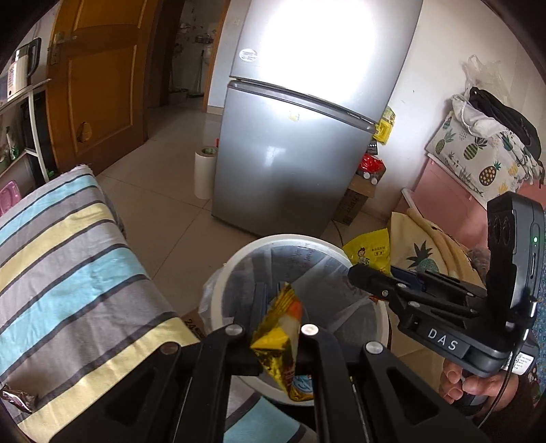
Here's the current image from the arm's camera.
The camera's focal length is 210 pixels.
### Report the depth value at the white round bin seen at (308,240). A rough figure will do. Don't use digits.
thirty-two centimetres

### Quick one: the silver fridge seen at (307,136) nearer the lens than point (185,235)? Write 1 for yes and 0 for no.
1

### Say whether the paper roll seen at (204,173) sits closer to the lens than the yellow packet seen at (370,250) does. Write 1 for yes and 0 for no.
0

### Looking at this photo, what's the depth of point (161,144)? A rough figure will do. Don't use digits.
one hundred thirty-six centimetres

### Which has more distance from the camera: point (355,188) or point (246,143)?
point (355,188)

### What's the depth to point (441,242)? A rough figure will do. Don't use digits.
forty-six centimetres

### What distance separates point (155,174) from the camera? A rough figure will do. Don't use digits.
one hundred nine centimetres

### Tell me how far into the scene point (199,184) sits, measured from the camera. A rough figure will do. Don't use digits.
ninety-seven centimetres

